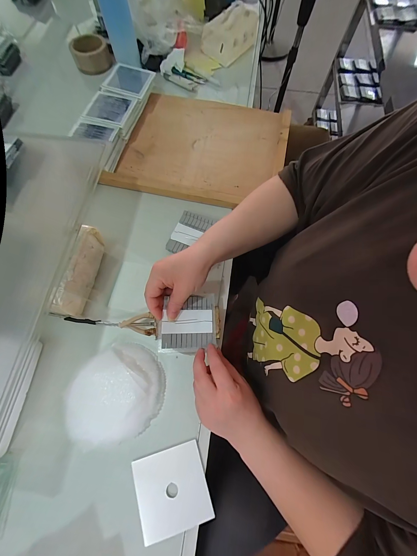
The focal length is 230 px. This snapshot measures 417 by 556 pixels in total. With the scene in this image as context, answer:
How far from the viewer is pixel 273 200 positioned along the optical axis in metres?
0.347

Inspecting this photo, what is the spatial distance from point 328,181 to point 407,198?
0.342 ft

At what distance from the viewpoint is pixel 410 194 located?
19.5cm

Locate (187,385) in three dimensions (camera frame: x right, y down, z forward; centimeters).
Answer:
(-3.4, 17.6, 38.2)

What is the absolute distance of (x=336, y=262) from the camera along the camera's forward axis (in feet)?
0.787

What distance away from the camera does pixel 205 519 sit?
32.0cm

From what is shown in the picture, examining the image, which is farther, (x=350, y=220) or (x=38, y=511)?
(x=38, y=511)

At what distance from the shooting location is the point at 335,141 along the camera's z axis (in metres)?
0.327

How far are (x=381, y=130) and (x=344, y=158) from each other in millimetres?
38

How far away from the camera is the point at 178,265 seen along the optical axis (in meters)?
0.322

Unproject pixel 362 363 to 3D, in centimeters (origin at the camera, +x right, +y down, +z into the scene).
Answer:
(13.9, 7.7, 21.2)

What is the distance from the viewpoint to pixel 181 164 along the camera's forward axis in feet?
1.742

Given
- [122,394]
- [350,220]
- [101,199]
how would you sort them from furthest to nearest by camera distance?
1. [101,199]
2. [122,394]
3. [350,220]

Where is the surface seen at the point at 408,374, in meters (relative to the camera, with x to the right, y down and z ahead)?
(0.153, 0.074, 0.179)

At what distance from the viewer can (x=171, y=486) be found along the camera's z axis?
0.333 m

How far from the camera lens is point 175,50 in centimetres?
65.2

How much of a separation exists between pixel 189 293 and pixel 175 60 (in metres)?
0.705

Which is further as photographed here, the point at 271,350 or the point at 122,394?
the point at 122,394

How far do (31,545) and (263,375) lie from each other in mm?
378

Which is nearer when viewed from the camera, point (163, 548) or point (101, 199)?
point (163, 548)

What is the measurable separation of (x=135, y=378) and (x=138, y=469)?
0.126 metres

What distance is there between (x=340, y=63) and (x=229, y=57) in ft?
4.092

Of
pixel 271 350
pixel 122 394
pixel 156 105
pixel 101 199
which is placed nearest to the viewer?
pixel 271 350
